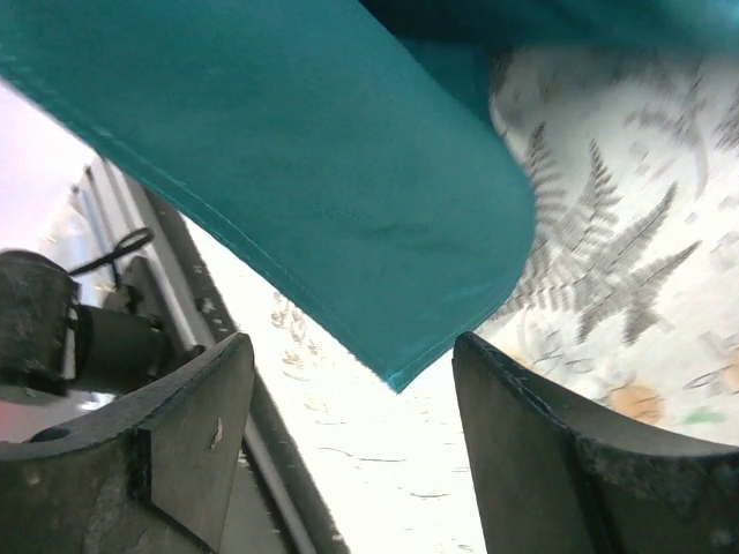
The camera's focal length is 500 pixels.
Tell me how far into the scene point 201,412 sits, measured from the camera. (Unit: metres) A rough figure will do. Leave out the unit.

0.10

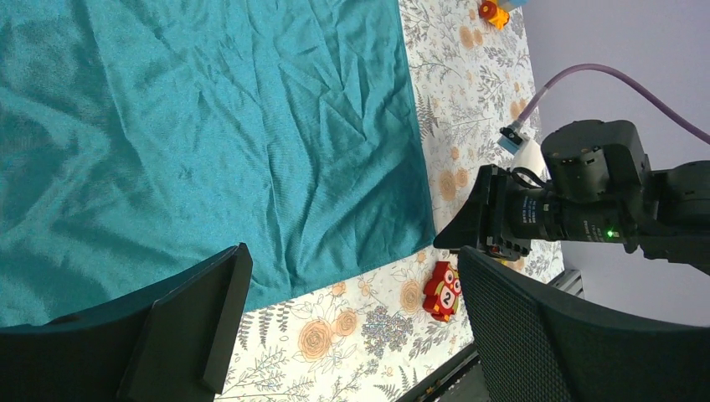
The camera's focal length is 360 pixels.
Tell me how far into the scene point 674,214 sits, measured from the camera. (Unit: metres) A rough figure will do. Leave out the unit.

0.29

